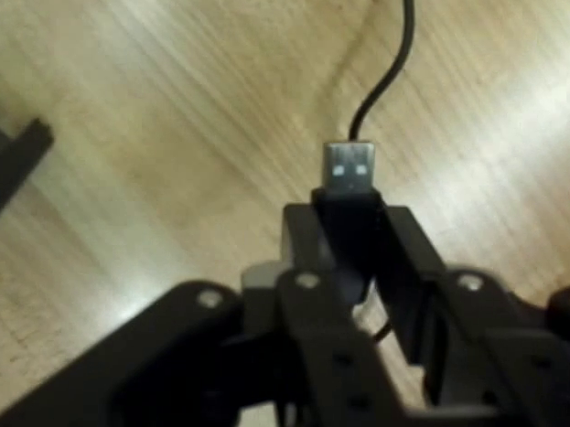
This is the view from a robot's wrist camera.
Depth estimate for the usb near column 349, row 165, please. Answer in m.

0.167

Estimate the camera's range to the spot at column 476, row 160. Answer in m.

0.232

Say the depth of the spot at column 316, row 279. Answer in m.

0.128

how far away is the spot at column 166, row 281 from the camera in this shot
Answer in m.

0.236

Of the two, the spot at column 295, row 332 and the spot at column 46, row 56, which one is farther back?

spot at column 46, row 56

